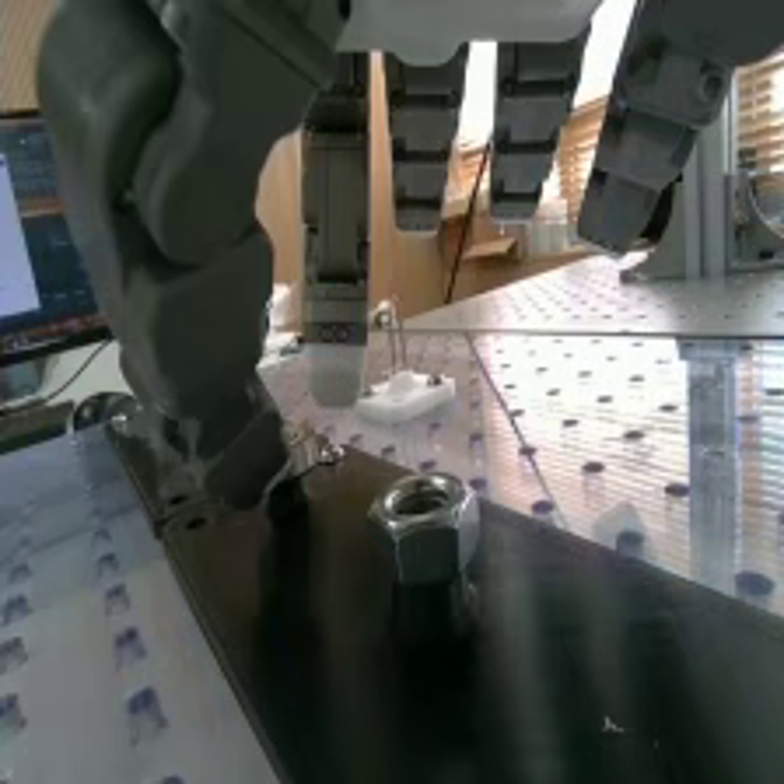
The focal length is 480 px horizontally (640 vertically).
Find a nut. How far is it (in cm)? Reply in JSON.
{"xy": [428, 526], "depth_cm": 8.2}
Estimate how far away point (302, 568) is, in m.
0.117
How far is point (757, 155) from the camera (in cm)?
198.0
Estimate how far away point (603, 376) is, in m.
0.219
